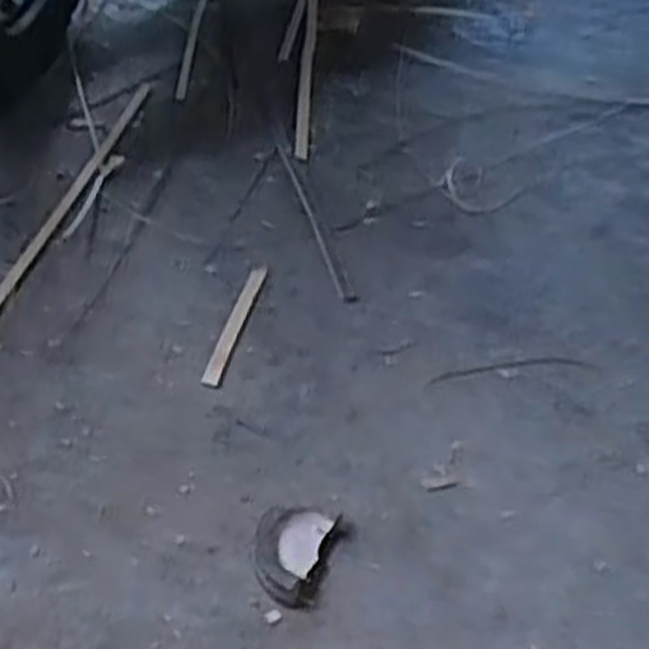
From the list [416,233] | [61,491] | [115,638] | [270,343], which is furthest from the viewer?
[416,233]

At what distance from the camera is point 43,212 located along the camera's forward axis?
1004 millimetres

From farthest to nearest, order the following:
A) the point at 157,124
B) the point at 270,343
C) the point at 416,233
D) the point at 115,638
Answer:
the point at 157,124
the point at 416,233
the point at 270,343
the point at 115,638

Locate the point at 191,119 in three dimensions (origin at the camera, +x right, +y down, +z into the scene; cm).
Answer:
(-15.2, -23.5, 114.1)

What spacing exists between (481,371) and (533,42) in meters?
0.592

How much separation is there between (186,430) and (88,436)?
0.263 feet

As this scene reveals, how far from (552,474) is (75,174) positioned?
56.3cm

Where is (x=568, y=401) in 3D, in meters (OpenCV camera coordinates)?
(0.202, 0.064, 0.863)

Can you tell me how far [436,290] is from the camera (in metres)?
0.943

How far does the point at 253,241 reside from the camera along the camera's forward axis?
975 mm

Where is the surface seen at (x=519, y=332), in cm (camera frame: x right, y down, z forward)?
(17.2, 0.7, 91.3)

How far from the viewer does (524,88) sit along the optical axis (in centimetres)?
120.5

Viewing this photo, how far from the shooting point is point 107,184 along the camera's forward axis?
1.008 m

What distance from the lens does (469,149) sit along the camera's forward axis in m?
1.078

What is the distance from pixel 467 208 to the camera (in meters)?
1.034

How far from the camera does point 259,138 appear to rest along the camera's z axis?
3.662 feet

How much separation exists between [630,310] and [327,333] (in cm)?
27.9

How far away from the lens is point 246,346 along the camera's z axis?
88.3 centimetres

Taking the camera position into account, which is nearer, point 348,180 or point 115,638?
point 115,638

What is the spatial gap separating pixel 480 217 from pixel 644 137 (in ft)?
0.817

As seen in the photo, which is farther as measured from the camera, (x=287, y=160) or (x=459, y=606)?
(x=287, y=160)

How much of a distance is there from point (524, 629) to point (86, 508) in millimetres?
333
